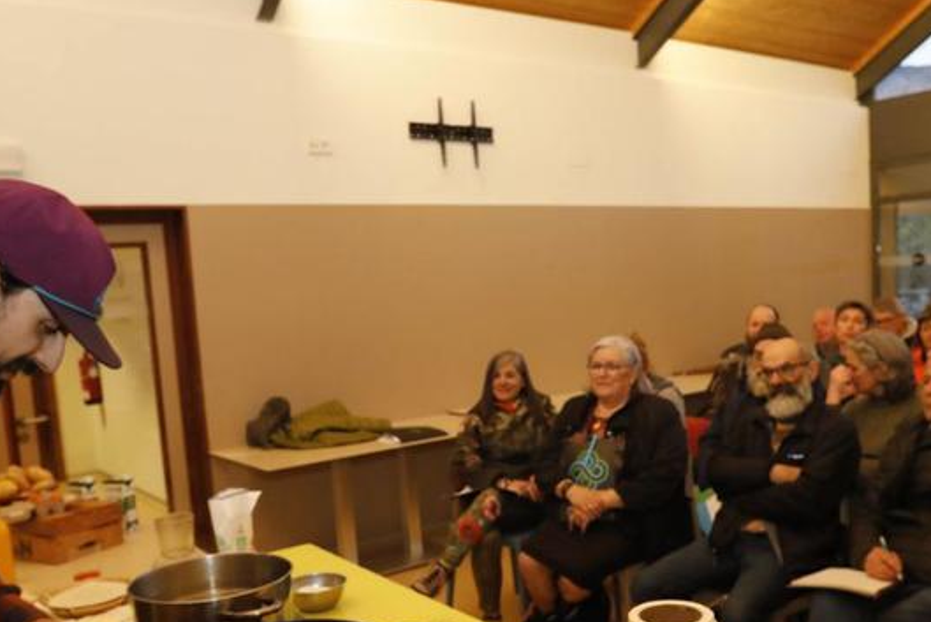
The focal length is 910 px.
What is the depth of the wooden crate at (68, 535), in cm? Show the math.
Edges: (14, 548), (124, 517)
Physical size ≈ 32.4 cm
Size in the image = √((124 − 14)² + (548 − 517)²) = 114 px
Depth = focal length × physical size ÷ size in the image = 910 × 32.4 ÷ 114 = 258.6 cm
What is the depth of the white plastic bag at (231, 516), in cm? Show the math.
Edges: (234, 487), (234, 553)
Physical size ≈ 14.1 cm
Size in the image = 553 − 487 = 66 px
Depth = focal length × physical size ÷ size in the image = 910 × 14.1 ÷ 66 = 194.4 cm
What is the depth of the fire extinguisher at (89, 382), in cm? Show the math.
Edges: (86, 355), (93, 405)
Physical size ≈ 29.3 cm
Size in the image = √((93 − 86)² + (405 − 355)²) = 50 px
Depth = focal length × physical size ÷ size in the image = 910 × 29.3 ÷ 50 = 533.3 cm
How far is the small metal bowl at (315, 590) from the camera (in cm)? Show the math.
Edges: (290, 593), (343, 593)
Physical size ≈ 10.6 cm
Size in the image = 343 − 290 = 53 px
Depth = focal length × physical size ÷ size in the image = 910 × 10.6 ÷ 53 = 182.0 cm
